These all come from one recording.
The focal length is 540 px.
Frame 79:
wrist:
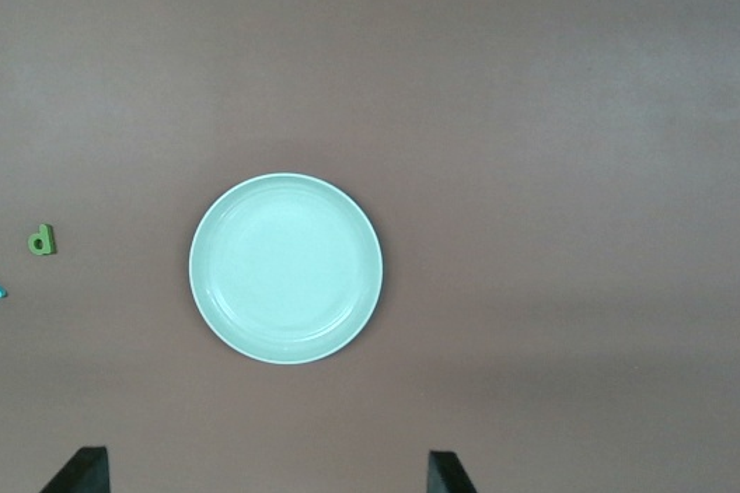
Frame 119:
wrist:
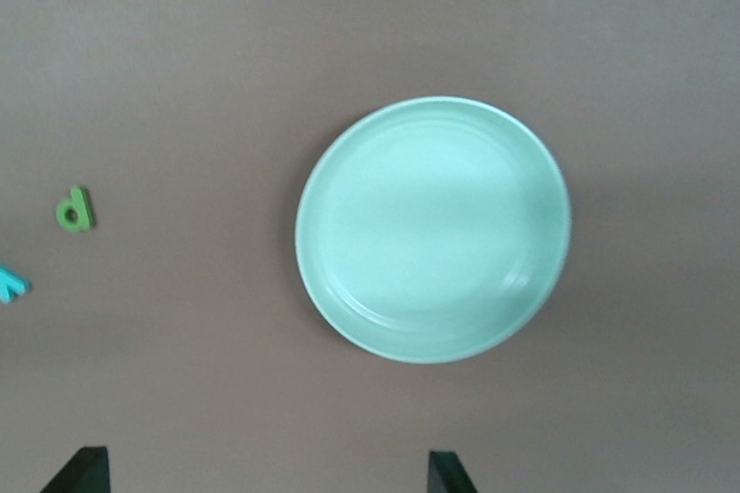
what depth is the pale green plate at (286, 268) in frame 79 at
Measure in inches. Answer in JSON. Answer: {"value_in": 22.5}
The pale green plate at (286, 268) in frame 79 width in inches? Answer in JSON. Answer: {"value_in": 7.9}
